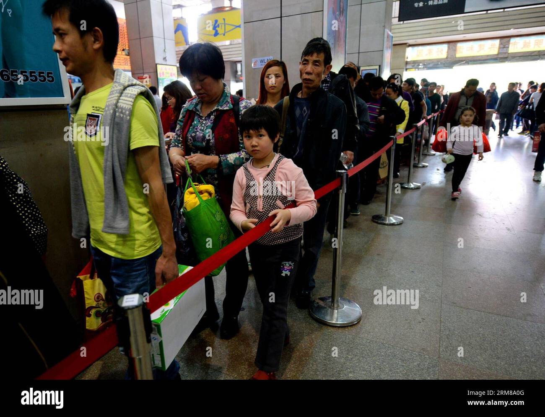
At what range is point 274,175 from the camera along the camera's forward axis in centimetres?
200

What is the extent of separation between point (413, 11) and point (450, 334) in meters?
10.6

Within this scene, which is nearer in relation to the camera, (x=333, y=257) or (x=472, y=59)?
(x=333, y=257)

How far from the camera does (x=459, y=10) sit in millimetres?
9523

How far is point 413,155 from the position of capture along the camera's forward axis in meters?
6.71

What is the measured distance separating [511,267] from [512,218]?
70.1 inches

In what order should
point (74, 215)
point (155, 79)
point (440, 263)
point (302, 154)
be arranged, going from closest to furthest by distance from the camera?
1. point (74, 215)
2. point (302, 154)
3. point (440, 263)
4. point (155, 79)

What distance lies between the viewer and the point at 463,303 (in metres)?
2.97

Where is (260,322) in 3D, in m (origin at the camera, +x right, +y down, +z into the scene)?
(-0.10, 0.92, 2.80)

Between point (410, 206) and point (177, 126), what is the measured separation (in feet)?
14.6

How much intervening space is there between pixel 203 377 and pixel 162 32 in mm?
12378

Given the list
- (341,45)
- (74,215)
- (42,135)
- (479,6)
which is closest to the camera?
(74,215)

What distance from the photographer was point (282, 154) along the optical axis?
2869mm

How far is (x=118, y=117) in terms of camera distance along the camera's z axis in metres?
1.35

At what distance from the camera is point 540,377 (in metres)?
2.16

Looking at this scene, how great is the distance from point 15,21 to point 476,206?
6.07 metres

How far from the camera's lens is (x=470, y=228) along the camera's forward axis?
4.67m

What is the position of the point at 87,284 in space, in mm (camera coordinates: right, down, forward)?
(-1078, 446, 2018)

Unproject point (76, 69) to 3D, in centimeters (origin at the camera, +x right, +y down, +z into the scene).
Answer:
(-79, -56, 138)

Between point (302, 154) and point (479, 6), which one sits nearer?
point (302, 154)

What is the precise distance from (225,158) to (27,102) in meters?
1.23

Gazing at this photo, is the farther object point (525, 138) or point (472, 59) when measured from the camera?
point (472, 59)

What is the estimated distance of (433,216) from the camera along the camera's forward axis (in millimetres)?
5199
